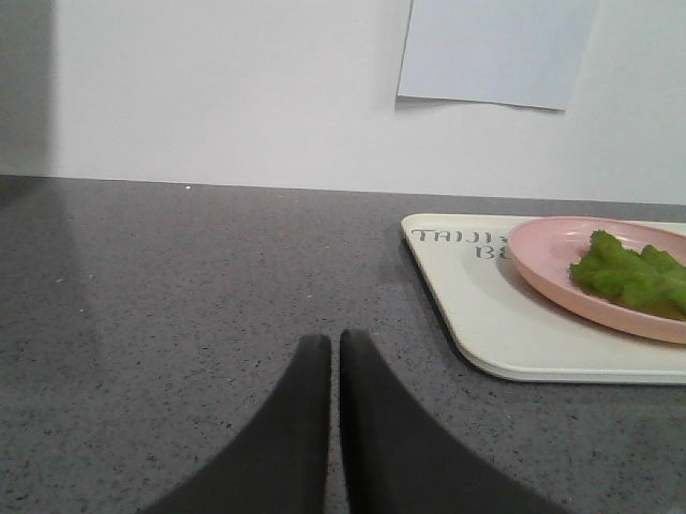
Prompt: What is the distance between the surface at x=580, y=395 and the surface at x=415, y=283, measured point to point?
Response: About 0.155 m

Prompt: What is the distance between the surface at x=638, y=362 and the vegetables at x=631, y=275, measured point to point?
Response: About 0.080 m

Prompt: What is the distance between the tray at x=504, y=332 and the surface at x=217, y=424, measured point to point?
Response: About 0.204 m

Prompt: What is the distance between the surface at x=63, y=149 and the surface at x=505, y=265, measured point to point?
Response: About 0.520 m

Prompt: Give me the depth of the surface at x=638, y=362.
Response: About 0.343 m

